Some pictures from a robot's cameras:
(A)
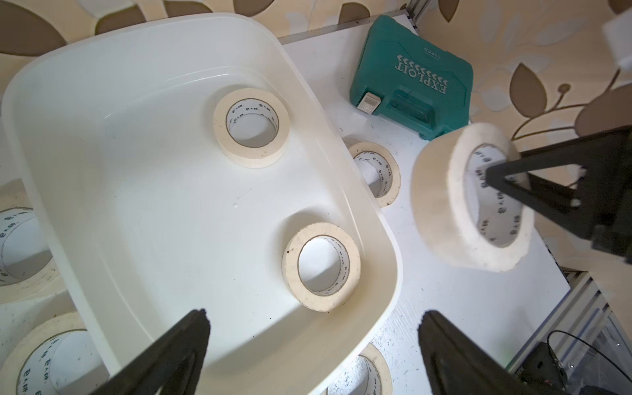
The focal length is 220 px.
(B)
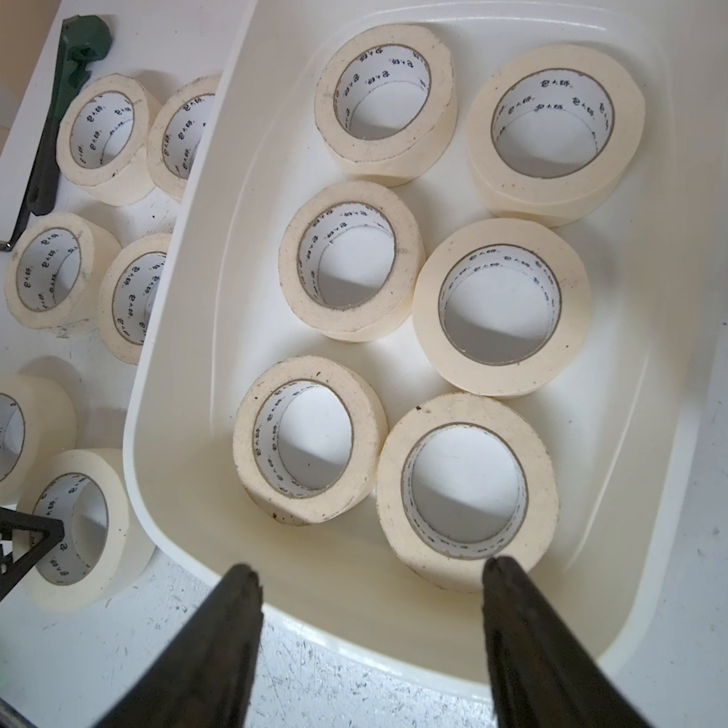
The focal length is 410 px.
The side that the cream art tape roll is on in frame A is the right.
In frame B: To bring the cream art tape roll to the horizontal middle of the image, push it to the left.
